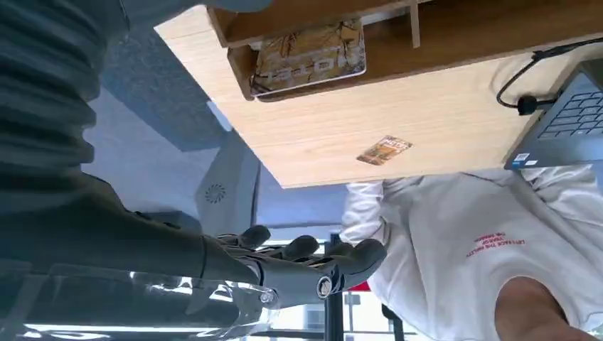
Query: Does the spot at [244, 39] or the card at [311, 58] sit farther from the camera?
Result: the spot at [244, 39]
Query: Determine whether the spot at [423, 15] is positioned at a distance of less than 30 cm from the camera.
Result: yes
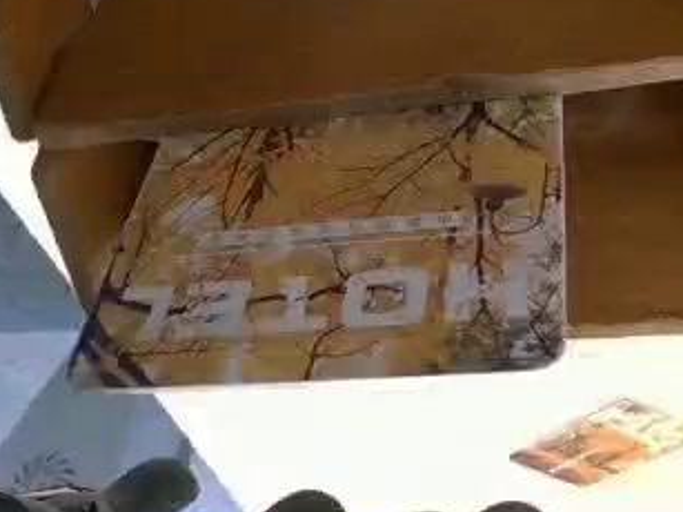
Query: Determine whether the hotel card at [334, 245] is positioned at a distance of less than 6 cm from the camera.
Result: no
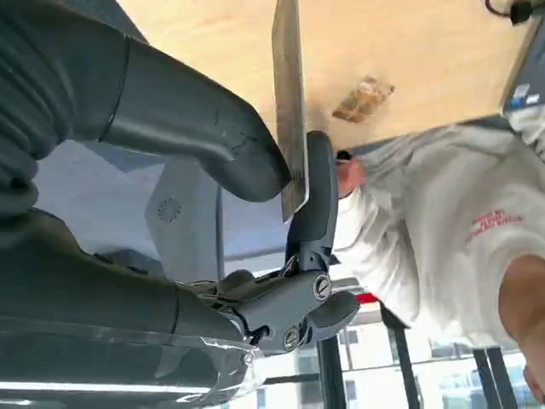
Query: Determine whether the spot at [450, 275] is positioned at a distance of less than 200 cm from the camera.
Result: yes
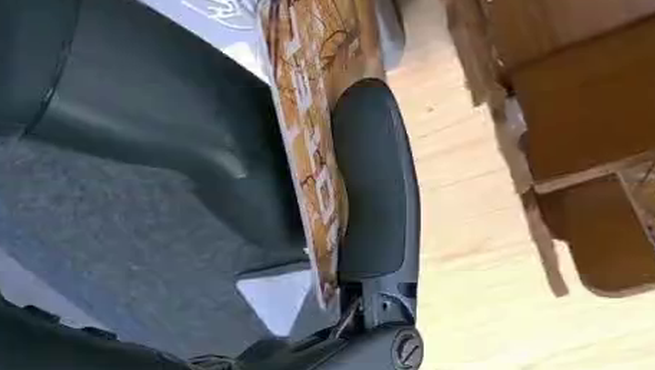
Query: Determine whether the spot at [547, 179] is positioned at a distance of less than 10 cm from the camera.
Result: no
